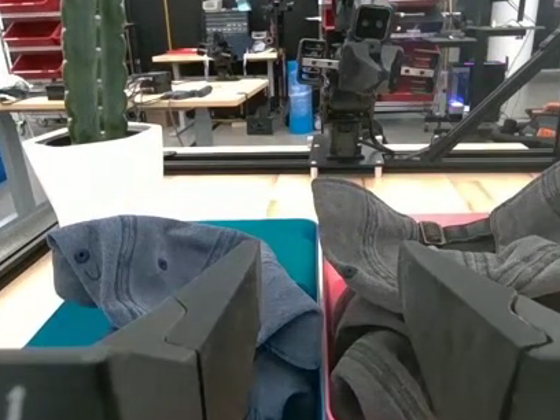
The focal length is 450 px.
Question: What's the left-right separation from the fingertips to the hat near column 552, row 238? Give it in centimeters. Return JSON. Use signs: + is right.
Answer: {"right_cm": 13.5}

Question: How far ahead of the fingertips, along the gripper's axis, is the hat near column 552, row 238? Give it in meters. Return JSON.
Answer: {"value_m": 0.127}

